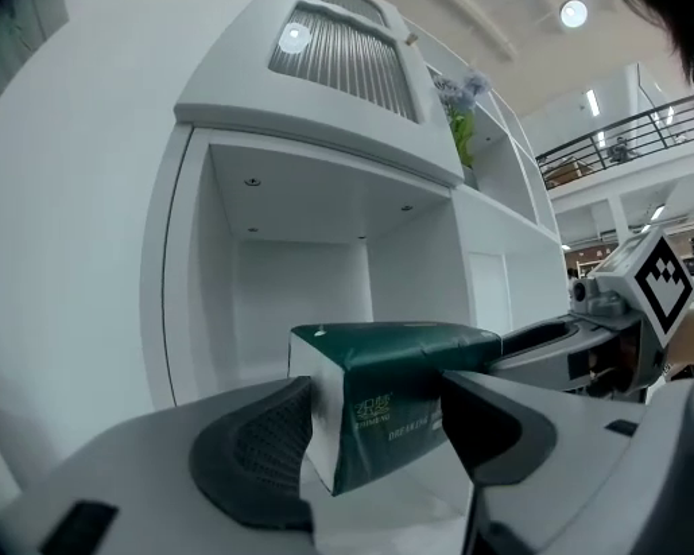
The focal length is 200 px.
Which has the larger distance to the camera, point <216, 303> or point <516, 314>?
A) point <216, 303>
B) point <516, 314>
B
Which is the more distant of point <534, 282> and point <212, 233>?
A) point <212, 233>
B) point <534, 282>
B
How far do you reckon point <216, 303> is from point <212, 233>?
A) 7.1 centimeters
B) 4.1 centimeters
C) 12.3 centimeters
A
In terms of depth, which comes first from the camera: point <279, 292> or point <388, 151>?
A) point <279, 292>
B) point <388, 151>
B
